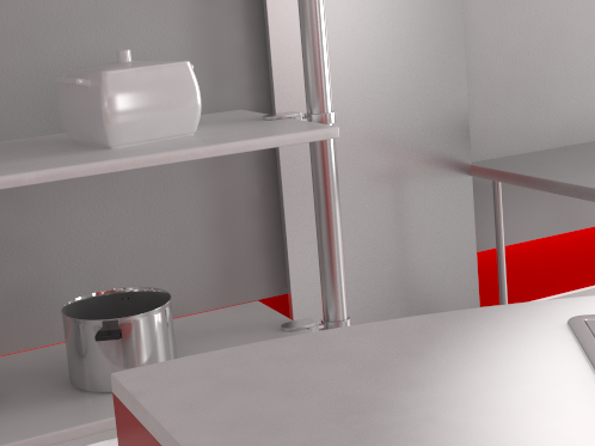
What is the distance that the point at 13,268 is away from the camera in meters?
2.57

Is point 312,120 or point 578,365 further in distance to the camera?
point 312,120

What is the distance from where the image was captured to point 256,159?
2805 millimetres

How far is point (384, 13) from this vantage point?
2824mm

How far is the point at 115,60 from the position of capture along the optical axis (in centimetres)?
259

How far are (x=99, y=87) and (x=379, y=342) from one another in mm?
1277

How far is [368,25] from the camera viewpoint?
2809mm

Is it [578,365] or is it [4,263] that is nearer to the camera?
[578,365]

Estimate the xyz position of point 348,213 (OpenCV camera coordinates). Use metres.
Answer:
(0.14, -0.03, 2.88)

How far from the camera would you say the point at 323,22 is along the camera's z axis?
8.03ft

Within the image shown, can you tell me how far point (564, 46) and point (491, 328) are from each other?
2.33m

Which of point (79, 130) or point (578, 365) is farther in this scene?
point (79, 130)

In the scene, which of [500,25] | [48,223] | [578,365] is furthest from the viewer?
[500,25]

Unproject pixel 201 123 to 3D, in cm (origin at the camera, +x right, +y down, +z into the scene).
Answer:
(-23, -23, 248)

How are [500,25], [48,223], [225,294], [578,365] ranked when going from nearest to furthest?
[578,365] → [48,223] → [225,294] → [500,25]

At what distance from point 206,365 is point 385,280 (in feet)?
6.51

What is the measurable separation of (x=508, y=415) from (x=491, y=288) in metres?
2.80

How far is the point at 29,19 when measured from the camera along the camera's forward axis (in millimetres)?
2486

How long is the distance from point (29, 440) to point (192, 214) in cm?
85

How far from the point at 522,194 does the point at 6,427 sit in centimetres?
173

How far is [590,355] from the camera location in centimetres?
93

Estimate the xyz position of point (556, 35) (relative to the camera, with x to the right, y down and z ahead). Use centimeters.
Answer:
(78, -57, 317)

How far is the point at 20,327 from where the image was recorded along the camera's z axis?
2.60m
